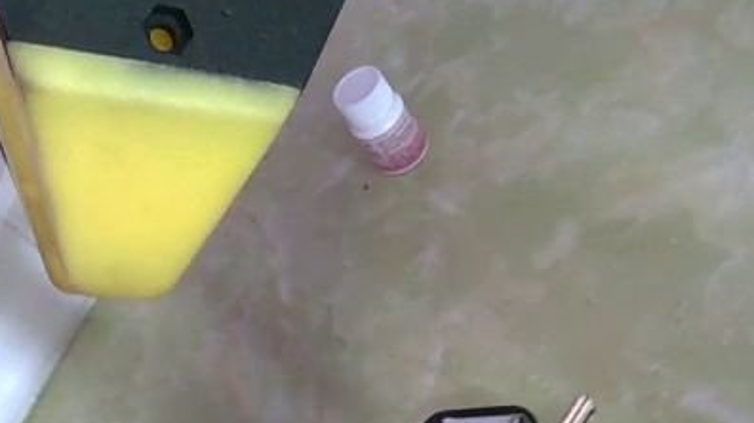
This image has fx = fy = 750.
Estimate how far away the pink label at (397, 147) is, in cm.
36.8
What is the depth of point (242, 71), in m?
0.093
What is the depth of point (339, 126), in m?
0.424
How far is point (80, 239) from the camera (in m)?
0.102
